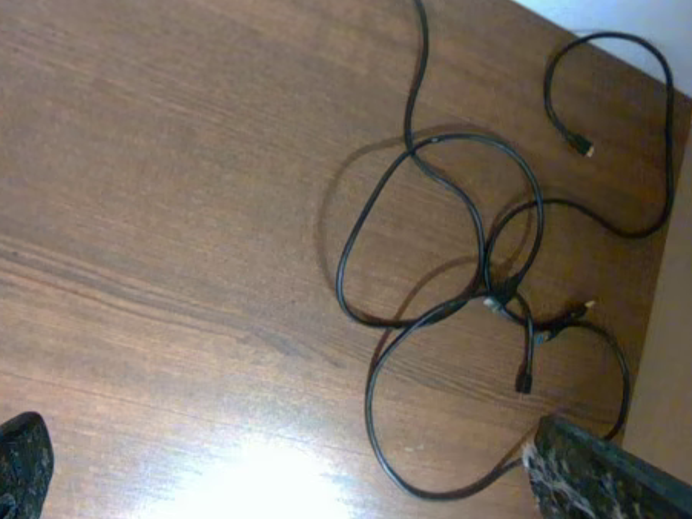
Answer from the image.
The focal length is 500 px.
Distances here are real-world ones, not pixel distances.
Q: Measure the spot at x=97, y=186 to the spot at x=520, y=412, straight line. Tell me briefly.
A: Around 48.0 centimetres, point to point.
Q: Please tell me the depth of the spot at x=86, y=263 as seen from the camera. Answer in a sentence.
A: The depth is 38.7 centimetres.
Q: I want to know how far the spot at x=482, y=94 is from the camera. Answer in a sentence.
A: It's 54.2 centimetres away.
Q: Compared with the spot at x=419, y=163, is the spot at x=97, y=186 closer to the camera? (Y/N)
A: Y
